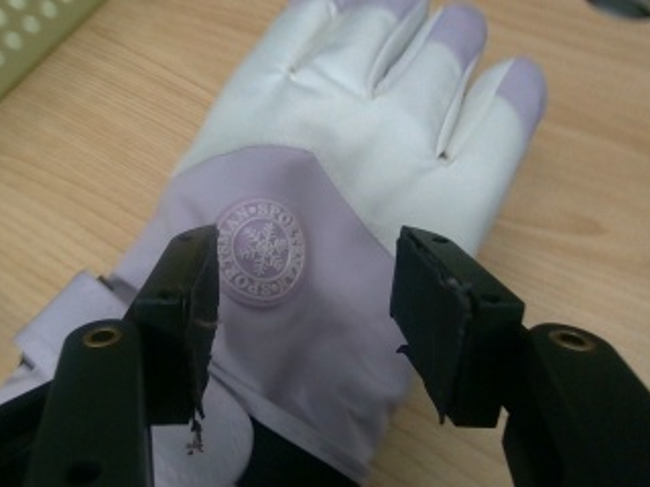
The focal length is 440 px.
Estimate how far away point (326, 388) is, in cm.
9.6
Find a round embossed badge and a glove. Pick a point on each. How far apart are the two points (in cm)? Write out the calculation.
Round embossed badge: at (263, 240), depth ≈ 10.1 cm
Glove: at (348, 149), depth ≈ 11.4 cm
Gap in the image plane ≈ 3.2 cm
Depth gap = 11.4 − 10.1 = 1.3 cm
Total distance = √(gap in the image plane² + depth gap²) = √(3.2² + 1.3²) = 3.5 cm
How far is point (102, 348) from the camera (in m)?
0.064
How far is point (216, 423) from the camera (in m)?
0.087
